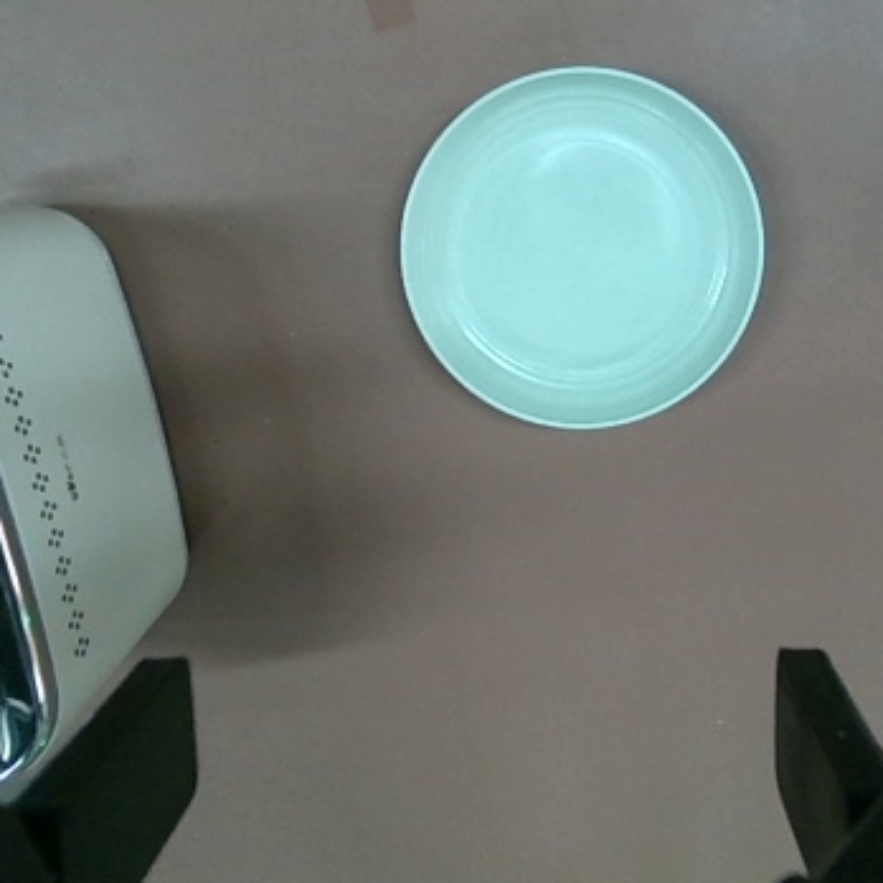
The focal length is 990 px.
Relative move from jaws to the pale mint-green plate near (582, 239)? -> Right by 26 mm / up by 63 mm / forward by 401 mm
